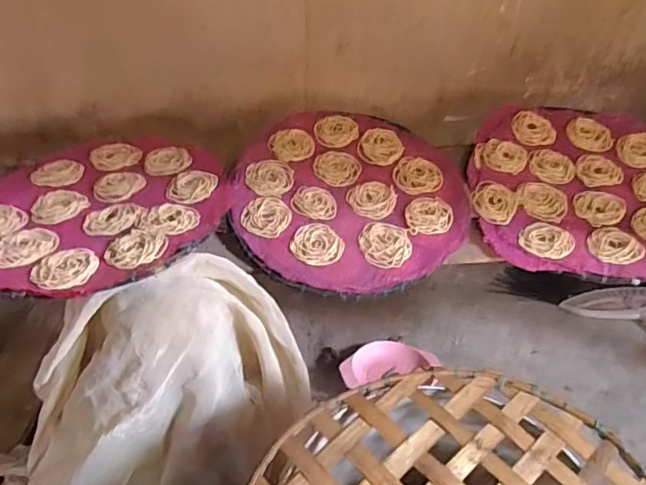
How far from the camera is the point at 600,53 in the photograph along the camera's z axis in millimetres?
1024

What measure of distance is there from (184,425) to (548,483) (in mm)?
404

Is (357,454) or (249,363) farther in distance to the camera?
(249,363)

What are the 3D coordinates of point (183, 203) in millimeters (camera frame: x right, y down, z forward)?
(-191, -53, 736)

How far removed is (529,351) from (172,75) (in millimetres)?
900

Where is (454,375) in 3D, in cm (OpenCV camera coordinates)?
(14.0, 14.2, 56.0)

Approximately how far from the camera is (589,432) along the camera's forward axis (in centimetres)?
51.2

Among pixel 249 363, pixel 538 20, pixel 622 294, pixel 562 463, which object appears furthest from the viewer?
pixel 622 294

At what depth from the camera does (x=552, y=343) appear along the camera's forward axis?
3.425ft

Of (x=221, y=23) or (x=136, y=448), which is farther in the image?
(x=221, y=23)

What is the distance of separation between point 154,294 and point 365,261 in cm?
28.0

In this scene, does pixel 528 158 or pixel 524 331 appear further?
pixel 524 331

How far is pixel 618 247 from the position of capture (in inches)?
29.11

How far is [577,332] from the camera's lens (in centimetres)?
107.0

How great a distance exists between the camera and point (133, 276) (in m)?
0.625

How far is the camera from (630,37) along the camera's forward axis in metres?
1.002

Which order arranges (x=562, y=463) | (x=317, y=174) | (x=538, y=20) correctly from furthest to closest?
(x=538, y=20), (x=317, y=174), (x=562, y=463)

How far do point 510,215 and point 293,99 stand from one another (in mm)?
522

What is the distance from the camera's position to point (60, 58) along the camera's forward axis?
105.4 cm

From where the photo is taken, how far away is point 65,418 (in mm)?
693

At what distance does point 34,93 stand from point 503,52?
0.943 m

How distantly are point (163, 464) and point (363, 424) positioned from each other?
299mm

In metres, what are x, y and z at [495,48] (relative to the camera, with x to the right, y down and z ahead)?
(0.336, -0.378, 1.021)
